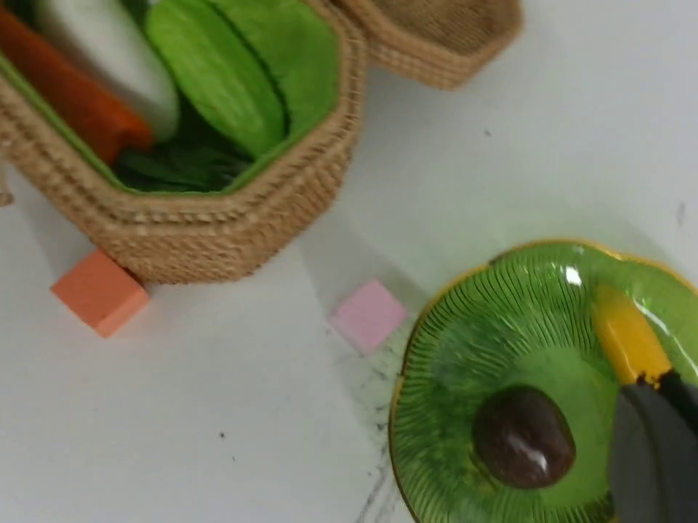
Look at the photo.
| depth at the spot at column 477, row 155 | 48.8 centimetres |
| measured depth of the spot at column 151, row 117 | 42.0 centimetres |
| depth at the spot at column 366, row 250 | 45.4 centimetres |
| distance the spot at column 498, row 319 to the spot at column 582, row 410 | 8.6 centimetres |
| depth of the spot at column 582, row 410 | 43.5 centimetres |
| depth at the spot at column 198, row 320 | 42.6 centimetres |
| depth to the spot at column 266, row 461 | 40.5 centimetres |
